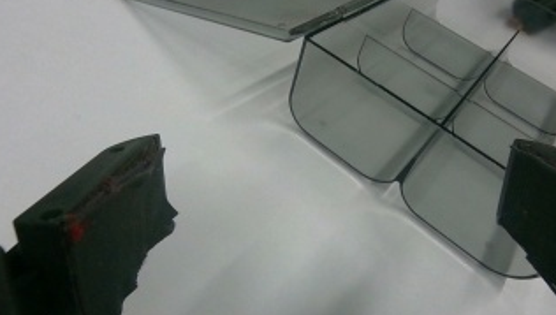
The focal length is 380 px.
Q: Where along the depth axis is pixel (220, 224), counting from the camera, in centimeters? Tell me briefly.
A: 14.0 centimeters.
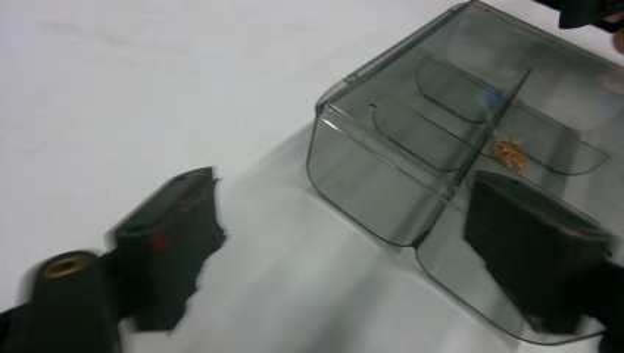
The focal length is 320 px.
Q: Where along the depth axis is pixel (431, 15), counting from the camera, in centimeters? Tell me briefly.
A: 31.9 centimeters.
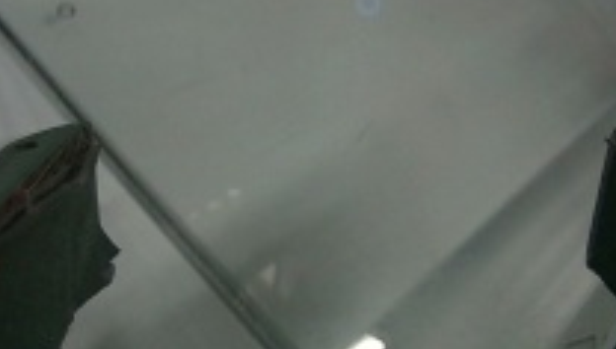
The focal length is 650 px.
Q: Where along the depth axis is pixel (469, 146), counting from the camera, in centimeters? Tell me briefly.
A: 16.2 centimeters.
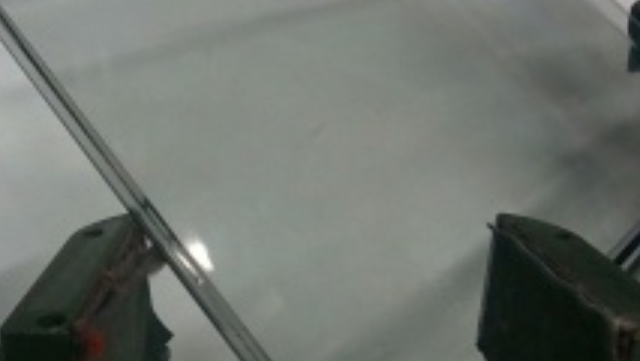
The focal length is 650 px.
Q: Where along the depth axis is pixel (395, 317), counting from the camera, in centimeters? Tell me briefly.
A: 15.4 centimeters.
